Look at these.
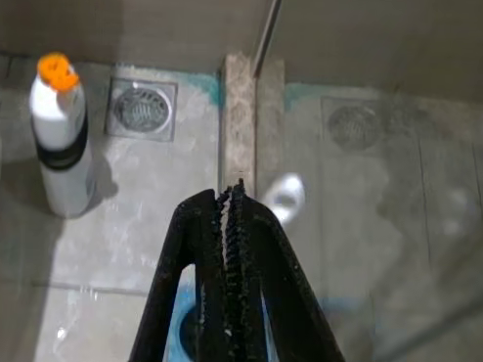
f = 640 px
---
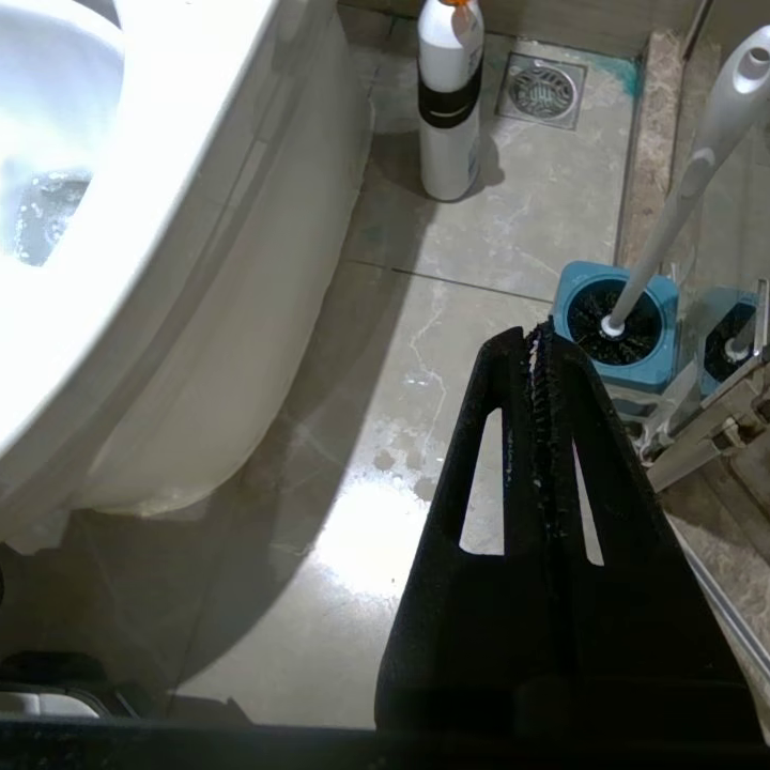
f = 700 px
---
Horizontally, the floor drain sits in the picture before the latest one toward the left.
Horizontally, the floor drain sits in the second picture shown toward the right.
